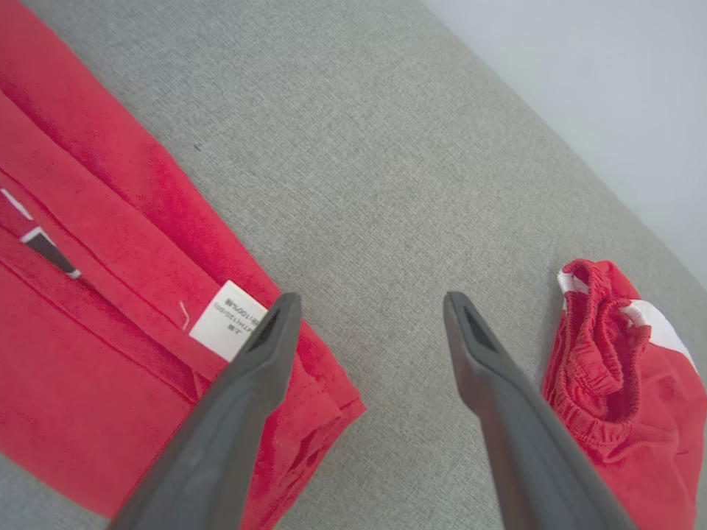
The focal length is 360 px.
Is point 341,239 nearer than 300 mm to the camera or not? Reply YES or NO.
YES

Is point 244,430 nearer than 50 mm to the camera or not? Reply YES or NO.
NO

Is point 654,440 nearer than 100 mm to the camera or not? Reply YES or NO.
NO

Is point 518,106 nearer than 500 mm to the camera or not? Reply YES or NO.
YES

